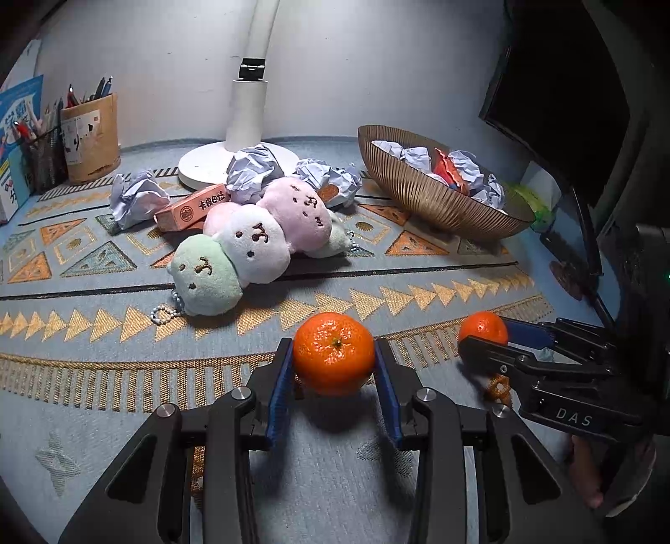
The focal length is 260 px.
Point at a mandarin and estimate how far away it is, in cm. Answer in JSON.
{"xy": [334, 354], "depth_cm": 10.1}
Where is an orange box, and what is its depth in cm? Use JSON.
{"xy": [193, 209], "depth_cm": 17.6}
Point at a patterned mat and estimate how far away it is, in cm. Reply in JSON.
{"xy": [126, 398], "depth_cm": 9.5}
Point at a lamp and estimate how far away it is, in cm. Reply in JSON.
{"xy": [246, 115], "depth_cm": 26.3}
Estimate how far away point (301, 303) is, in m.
0.172
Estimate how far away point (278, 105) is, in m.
0.330
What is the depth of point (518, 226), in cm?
22.1
